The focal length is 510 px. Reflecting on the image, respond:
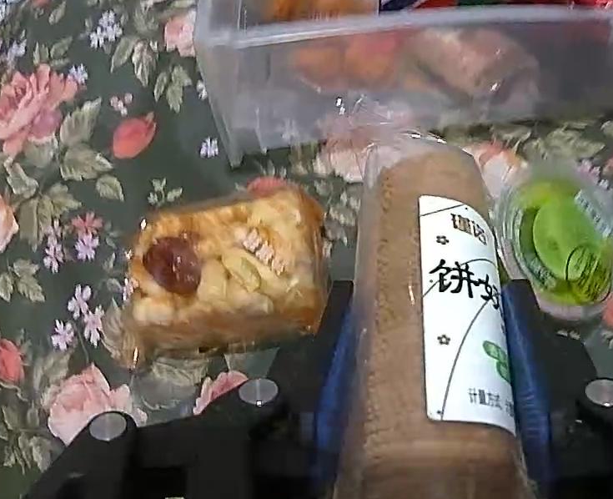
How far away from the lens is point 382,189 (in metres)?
0.13

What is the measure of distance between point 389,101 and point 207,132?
95 mm

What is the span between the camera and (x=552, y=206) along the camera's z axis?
16.2 centimetres

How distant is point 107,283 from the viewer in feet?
0.73

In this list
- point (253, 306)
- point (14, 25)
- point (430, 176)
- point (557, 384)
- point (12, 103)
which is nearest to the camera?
point (557, 384)

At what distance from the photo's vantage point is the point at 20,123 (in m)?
0.26

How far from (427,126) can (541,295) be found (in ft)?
0.35

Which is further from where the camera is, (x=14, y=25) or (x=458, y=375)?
(x=14, y=25)

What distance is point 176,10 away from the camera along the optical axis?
11.38 inches

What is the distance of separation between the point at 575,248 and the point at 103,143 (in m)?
0.24

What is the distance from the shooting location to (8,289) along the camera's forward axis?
0.22m

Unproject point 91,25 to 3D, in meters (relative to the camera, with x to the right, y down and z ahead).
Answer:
(-0.147, -0.134, 0.290)

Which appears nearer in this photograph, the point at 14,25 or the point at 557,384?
the point at 557,384

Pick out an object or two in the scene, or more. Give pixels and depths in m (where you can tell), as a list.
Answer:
- brown biscuit roll (426, 343): 0.096 m
- clear plastic bin (351, 93)
- green jelly cup (560, 251): 0.156 m

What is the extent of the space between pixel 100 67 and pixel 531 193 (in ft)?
0.82

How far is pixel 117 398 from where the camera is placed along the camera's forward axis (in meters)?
0.20

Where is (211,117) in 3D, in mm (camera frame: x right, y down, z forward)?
(-51, -65, 255)

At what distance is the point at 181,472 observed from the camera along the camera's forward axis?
0.08 m
